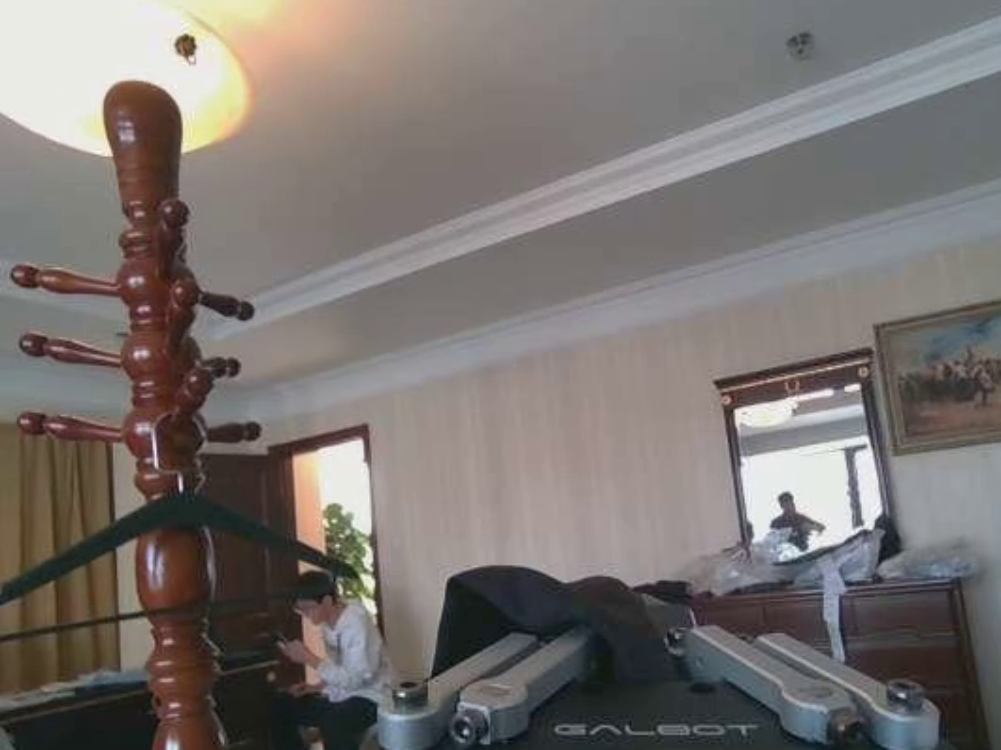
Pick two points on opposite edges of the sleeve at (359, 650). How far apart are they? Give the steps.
Real size: about 33.0 cm
Edge pixels: (336, 687), (374, 628)
Apparent size = sqrt((374 - 336)^2 + (687 - 628)^2) = 70 px
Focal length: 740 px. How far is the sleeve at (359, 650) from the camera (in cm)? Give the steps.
Depth = focal length * real size / apparent size = 740 * 33.0 / 70 = 348.9 cm
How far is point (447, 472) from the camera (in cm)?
450.2
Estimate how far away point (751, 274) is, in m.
3.706
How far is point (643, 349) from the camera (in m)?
3.947
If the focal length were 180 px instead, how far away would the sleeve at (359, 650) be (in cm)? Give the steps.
Depth = focal length * real size / apparent size = 180 * 33.0 / 70 = 84.9 cm
